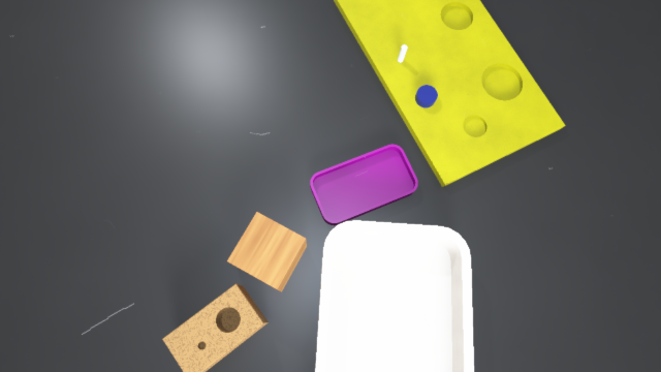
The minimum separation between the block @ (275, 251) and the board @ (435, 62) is 13.2 cm.
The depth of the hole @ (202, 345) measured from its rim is 0.6 cm.
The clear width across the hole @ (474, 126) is 2.2 cm.
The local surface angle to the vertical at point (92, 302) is 90°.
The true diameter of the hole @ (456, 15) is 3.3 cm.
